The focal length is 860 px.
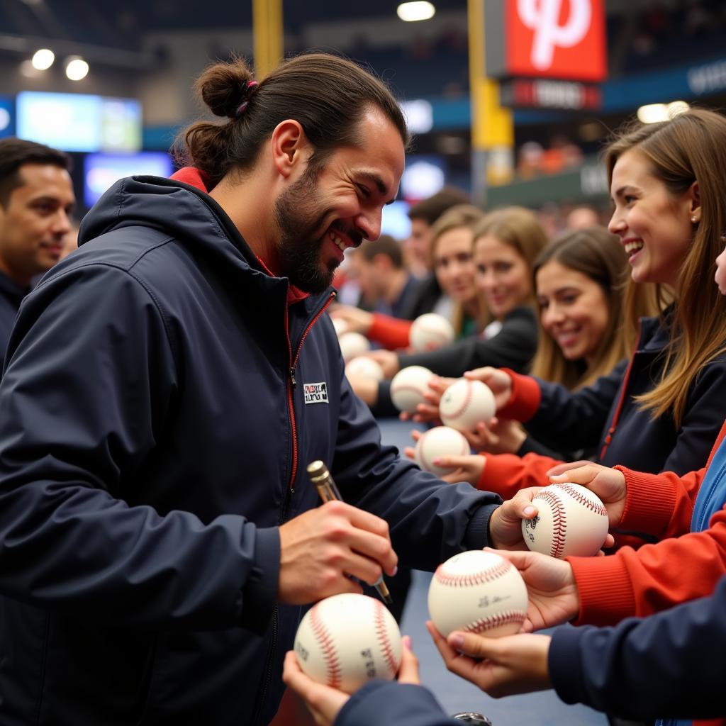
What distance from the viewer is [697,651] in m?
1.20

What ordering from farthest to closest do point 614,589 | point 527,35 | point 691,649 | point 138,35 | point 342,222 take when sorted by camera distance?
point 138,35
point 527,35
point 342,222
point 614,589
point 691,649

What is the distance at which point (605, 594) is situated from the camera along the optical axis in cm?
154

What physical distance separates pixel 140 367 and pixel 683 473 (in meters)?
1.37

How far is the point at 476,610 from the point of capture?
4.75ft

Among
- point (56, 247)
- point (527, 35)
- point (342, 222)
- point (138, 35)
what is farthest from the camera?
point (138, 35)

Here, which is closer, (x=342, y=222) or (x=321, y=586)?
(x=321, y=586)

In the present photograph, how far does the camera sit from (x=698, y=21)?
19938 millimetres

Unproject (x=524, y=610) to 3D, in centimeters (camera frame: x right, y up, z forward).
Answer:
(28, -43, 150)

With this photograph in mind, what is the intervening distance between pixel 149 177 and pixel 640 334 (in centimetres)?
147

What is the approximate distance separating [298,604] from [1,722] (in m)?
0.63

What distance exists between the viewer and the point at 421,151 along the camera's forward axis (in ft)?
86.7

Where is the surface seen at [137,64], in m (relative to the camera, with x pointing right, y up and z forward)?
(-6.51, 8.59, 24.67)

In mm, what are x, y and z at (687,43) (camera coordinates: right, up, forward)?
(7819, 7699, 20641)

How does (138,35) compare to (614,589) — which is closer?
(614,589)

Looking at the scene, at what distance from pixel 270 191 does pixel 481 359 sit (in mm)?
2413

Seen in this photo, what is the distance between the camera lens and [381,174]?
187 cm

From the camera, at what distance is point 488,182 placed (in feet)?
32.8

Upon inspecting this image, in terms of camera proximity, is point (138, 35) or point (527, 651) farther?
point (138, 35)

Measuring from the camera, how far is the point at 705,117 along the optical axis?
7.78 ft

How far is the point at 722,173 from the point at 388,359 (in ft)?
7.70

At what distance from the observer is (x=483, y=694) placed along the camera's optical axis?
2273mm

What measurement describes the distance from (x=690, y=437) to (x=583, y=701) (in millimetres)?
960
